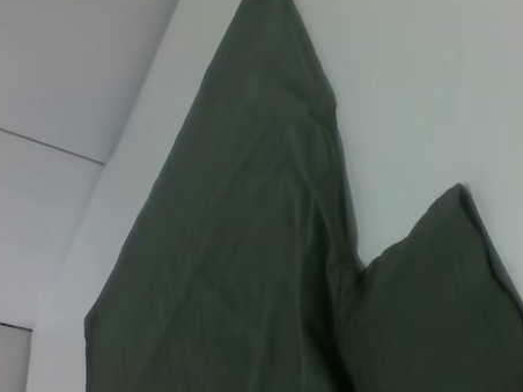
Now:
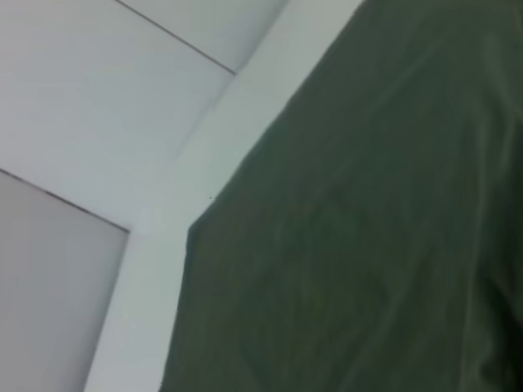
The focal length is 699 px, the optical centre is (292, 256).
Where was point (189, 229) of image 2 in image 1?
[85, 318]
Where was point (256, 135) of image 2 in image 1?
[131, 222]
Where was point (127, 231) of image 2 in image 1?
[30, 330]
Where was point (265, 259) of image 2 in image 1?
[153, 340]
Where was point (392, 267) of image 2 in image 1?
[249, 333]
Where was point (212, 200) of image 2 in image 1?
[102, 289]
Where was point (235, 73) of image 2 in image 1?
[104, 163]
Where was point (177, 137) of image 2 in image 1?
[61, 230]
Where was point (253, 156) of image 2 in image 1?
[131, 243]
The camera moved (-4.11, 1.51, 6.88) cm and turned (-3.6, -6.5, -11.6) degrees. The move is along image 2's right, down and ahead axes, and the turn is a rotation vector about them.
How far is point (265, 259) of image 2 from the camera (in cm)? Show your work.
In image 1: (153, 340)
Lens distortion: small
With the camera's turn undone = (153, 340) rotated by (3.6, 6.5, 11.6) degrees = (225, 274)
Shift in x = 225 - 265 = -40 px
Pixels from centre = 225 - 292 = -67 px
Depth = (focal length * move right - pixels from centre * move ahead) / shift = (699 * (-4.11) - (-67) * 6.88) / (-40) = (-2872.89 - (-460.96)) / (-40) = -2411.93 / (-40) = 60.3 cm
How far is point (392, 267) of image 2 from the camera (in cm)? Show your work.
In image 1: (249, 333)
Lens distortion: small
With the camera's turn undone = (249, 333) rotated by (3.6, 6.5, 11.6) degrees = (318, 287)
Shift in x = 318 - 392 = -74 px
Pixels from centre = 318 - 292 = 26 px
Depth = (focal length * move right - pixels from centre * move ahead) / shift = (699 * (-4.11) - 26 * 6.88) / (-74) = (-2872.89 - 178.88) / (-74) = -3051.77 / (-74) = 41.2 cm
